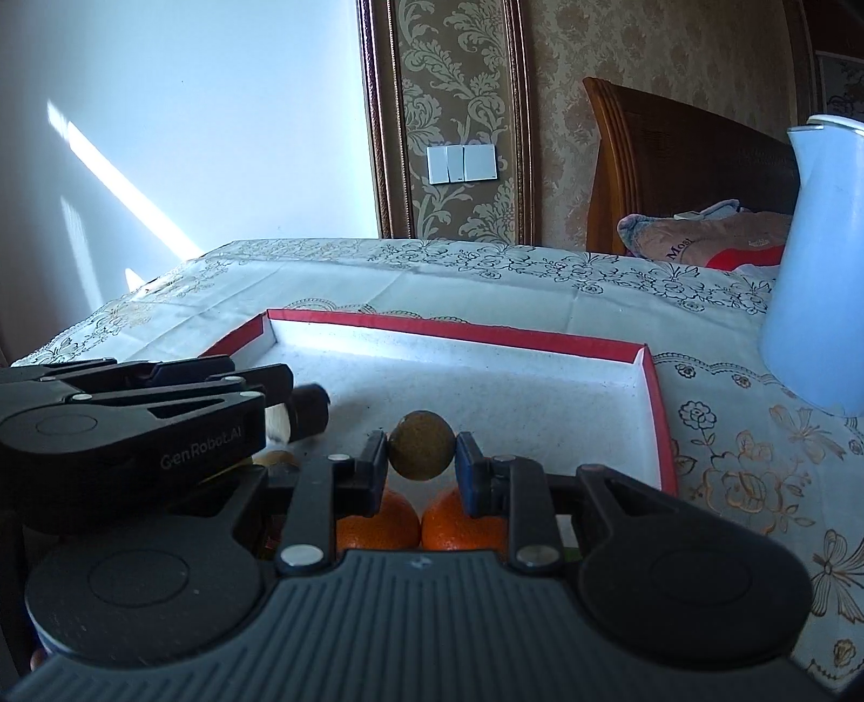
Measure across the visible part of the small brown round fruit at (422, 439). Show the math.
Physical size ≈ 2.5 cm
Edge pixels: (422, 410), (422, 480)
Size in the image = 480 − 410 = 70 px
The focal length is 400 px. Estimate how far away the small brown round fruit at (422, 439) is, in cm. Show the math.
Depth = focal length × physical size / size in the image = 400 × 2.5 / 70 = 14.3 cm
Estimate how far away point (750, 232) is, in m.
0.937
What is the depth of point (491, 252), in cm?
54.8
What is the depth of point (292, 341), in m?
0.350
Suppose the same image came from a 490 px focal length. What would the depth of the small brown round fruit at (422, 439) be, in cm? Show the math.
Depth = focal length × physical size / size in the image = 490 × 2.5 / 70 = 17.5 cm
